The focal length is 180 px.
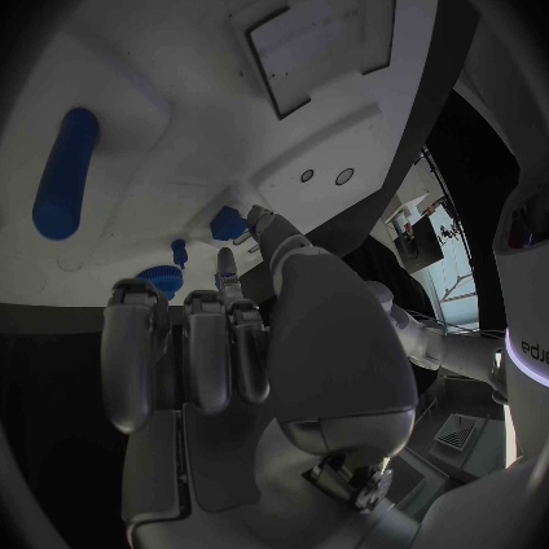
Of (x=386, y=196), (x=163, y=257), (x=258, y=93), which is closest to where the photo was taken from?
(x=258, y=93)

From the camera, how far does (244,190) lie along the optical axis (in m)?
0.133

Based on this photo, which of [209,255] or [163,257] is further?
[209,255]

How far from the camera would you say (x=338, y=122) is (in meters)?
0.100

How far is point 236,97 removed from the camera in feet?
0.230

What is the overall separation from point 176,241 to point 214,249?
5.3cm

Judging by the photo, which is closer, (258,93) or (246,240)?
(258,93)

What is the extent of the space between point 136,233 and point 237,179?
0.279 ft

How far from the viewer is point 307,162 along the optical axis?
0.124 metres

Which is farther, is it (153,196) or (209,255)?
(209,255)

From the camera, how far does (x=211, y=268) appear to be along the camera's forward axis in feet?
0.761

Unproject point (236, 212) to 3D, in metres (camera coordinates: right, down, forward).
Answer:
(-0.032, -0.042, 0.142)

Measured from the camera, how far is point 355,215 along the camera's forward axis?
309 mm

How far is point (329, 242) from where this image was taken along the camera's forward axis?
1.251 ft

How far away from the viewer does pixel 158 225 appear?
117 mm

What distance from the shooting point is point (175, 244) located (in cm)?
14.5

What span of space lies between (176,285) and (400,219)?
166.4 centimetres

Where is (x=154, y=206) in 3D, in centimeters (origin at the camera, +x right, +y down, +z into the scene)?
(-8.2, -3.8, 10.0)

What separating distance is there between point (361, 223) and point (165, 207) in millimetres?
392

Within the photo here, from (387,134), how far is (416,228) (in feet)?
5.150

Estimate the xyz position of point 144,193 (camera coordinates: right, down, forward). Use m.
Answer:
(-0.081, -0.041, 0.087)

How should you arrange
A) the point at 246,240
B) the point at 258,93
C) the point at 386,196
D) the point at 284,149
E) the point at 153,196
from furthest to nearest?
the point at 386,196 > the point at 246,240 > the point at 284,149 > the point at 153,196 > the point at 258,93
